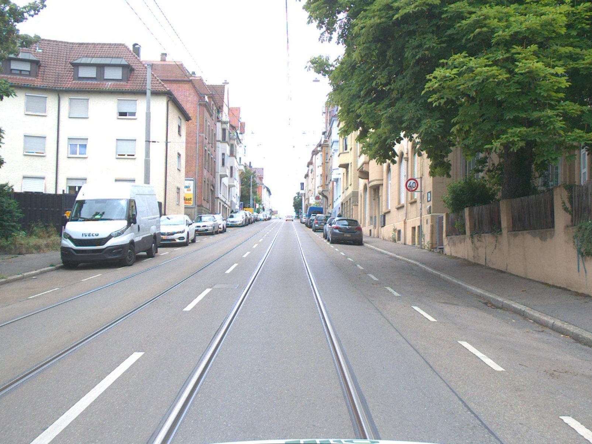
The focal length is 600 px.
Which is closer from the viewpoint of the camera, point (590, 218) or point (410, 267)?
point (590, 218)

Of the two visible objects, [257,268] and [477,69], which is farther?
[257,268]

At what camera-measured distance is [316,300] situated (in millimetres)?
11007

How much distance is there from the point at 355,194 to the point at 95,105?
23306mm

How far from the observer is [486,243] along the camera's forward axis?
57.7ft

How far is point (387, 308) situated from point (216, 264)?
355 inches

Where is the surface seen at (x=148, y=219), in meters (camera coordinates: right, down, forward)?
(-5.18, -0.08, 21.03)

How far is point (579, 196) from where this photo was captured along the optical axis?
12.3 m

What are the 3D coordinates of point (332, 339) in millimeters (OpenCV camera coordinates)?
(461, 1432, 7673)

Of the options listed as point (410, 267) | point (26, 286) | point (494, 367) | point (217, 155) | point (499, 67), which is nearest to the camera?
point (494, 367)

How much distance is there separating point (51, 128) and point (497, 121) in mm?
38572

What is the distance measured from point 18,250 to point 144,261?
15.1ft

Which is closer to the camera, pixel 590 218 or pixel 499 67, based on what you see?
pixel 499 67

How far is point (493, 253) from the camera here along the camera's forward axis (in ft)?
55.7

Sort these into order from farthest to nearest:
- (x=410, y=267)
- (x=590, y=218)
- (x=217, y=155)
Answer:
(x=217, y=155), (x=410, y=267), (x=590, y=218)

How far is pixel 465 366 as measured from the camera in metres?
6.50

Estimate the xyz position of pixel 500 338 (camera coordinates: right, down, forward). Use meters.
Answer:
(2.80, 1.52, 8.16)

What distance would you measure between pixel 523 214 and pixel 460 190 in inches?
200

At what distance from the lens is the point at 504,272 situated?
1571 centimetres

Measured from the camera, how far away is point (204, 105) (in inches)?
2513

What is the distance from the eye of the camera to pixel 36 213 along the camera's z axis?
79.0ft

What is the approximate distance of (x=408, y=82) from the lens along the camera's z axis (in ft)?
46.1

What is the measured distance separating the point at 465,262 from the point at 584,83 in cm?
685
